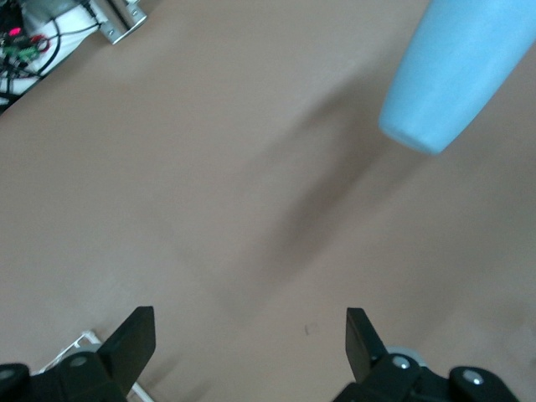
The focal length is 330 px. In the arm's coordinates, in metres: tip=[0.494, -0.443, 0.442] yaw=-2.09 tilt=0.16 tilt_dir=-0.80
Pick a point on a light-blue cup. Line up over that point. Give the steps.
Light-blue cup: at (467, 43)
Going straight down, the gripper lands at: (255, 254)
Offset right in the image ≈ 0.166 m
Offset up in the image ≈ 0.187 m
Image right, in the arm's axes = (cos(yaw), sin(yaw)) = (cos(-2.09), sin(-2.09)) = (-0.496, -0.868)
Image up, in the arm's axes = (-sin(yaw), cos(yaw)) = (0.868, -0.496)
Move = offset right × image right + offset up × image up = 0.166 × (-0.496, -0.868) + 0.187 × (0.868, -0.496) = (0.080, -0.237) m
New position = tip + move = (0.494, -0.443) + (0.080, -0.237) = (0.574, -0.680) m
Distance to move = √(0.080² + (-0.237)²) = 0.250 m
Lined up before moving (within 0.02 m)? 0.250 ≥ 0.02, so no
